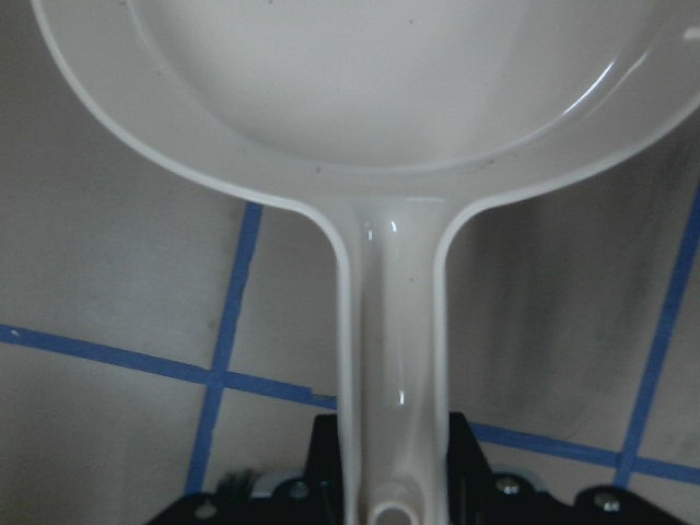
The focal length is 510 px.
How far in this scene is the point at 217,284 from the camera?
286 millimetres

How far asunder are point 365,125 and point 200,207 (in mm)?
125

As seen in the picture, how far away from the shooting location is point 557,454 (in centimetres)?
29.5

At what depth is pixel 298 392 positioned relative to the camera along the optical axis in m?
0.291

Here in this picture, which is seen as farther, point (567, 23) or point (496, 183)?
point (567, 23)

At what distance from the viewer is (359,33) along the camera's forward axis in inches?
7.66

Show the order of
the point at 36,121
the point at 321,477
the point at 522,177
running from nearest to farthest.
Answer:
1. the point at 321,477
2. the point at 522,177
3. the point at 36,121

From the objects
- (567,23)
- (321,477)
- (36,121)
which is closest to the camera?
(321,477)

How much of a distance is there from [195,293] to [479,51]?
0.631 ft

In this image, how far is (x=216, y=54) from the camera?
19.1 cm

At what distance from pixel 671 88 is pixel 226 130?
0.149 m

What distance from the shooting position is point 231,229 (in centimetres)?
28.2

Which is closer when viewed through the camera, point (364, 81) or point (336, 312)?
point (364, 81)

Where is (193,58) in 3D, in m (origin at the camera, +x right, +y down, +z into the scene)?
(-0.059, -0.077, 0.189)

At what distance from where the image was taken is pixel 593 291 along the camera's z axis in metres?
0.286

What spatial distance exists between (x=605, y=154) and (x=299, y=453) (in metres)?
0.229

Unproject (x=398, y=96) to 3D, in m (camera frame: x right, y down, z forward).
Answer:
(0.018, -0.065, 0.196)

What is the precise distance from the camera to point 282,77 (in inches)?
7.69

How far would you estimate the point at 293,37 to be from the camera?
0.639 ft

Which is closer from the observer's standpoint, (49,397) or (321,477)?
(321,477)

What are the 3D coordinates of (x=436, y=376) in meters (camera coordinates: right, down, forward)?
(0.024, 0.031, 0.140)

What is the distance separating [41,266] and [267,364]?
0.139m

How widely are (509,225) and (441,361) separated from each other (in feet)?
0.535
